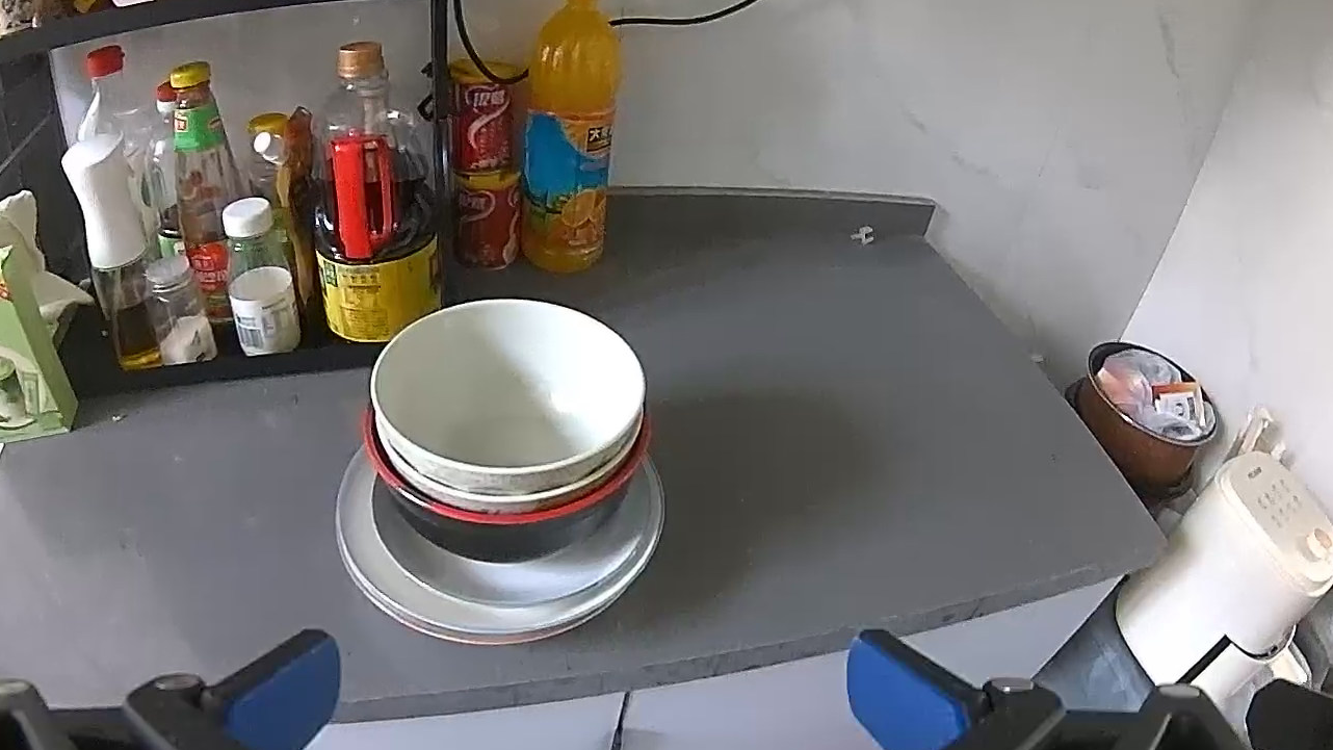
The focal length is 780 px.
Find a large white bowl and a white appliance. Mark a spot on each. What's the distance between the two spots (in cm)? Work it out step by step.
Large white bowl: at (499, 393), depth ≈ 49.5 cm
White appliance: at (1250, 553), depth ≈ 59.0 cm
Gap across the image ≈ 76.0 cm
Depth gap = 59.0 - 49.5 = 9.5 cm
Total distance = √(gap across the image² + depth gap²) = √(76.0² + 9.5²) = 76.6 cm
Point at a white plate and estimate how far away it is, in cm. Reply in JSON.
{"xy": [407, 600], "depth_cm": 42.5}
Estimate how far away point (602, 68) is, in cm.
61.1
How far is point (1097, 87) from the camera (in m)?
0.781
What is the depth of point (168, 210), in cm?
55.3
